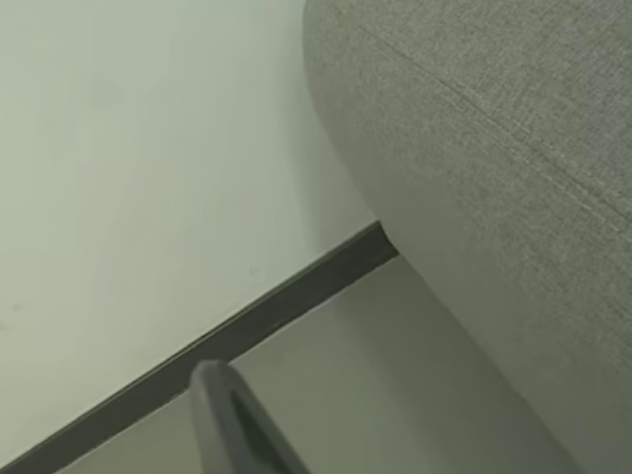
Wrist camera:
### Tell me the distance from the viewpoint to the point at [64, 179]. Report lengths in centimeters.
59.4 cm

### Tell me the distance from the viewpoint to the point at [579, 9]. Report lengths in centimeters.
30.8 cm

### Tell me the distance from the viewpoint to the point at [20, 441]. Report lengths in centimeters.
73.4 cm

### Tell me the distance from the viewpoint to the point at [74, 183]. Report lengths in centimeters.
60.0 cm

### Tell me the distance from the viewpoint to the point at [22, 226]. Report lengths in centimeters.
60.2 cm

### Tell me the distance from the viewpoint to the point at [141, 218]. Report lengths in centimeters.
64.0 cm

